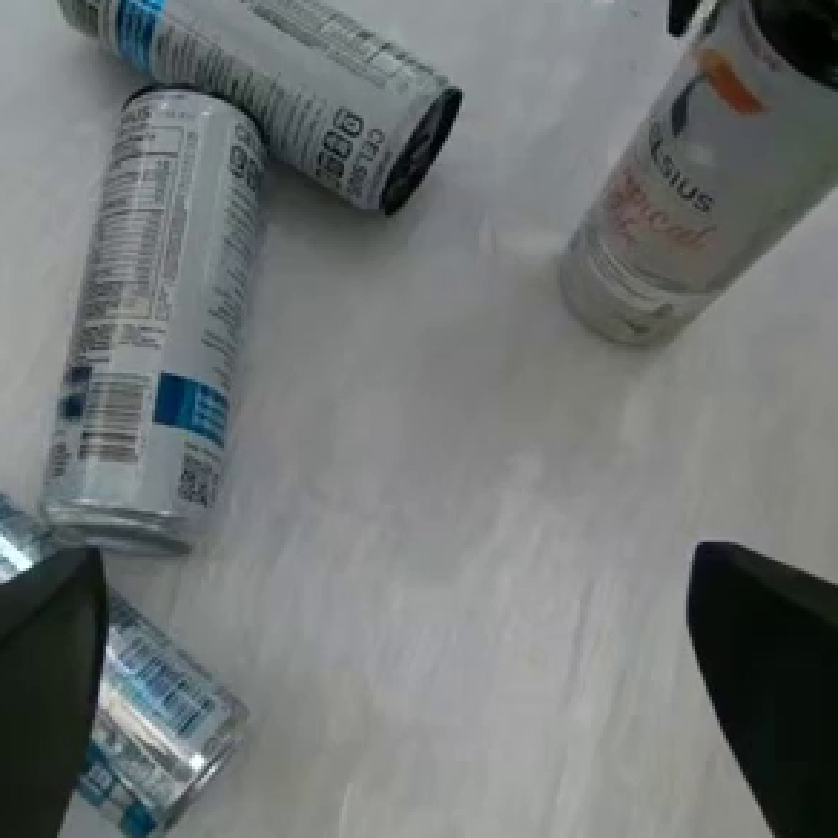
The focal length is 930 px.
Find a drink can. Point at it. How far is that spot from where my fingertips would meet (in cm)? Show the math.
Where the fingertips would meet: at (393, 609), depth ≈ 10.9 cm
Drink can: at (836, 35), depth ≈ 21.9 cm
Ahead = object depth - fingertip depth = 21.9 - 10.9 = 11.0 cm
Right of the fingertips ≈ 11.6 cm
Down from the fingertips ≈ -11.7 cm
Distance = √(ahead² + right² + down²) = √(11.0² + 11.6² + (-11.7)²) = 19.8 cm
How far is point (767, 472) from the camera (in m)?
0.35
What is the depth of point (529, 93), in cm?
39.4
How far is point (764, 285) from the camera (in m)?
0.37
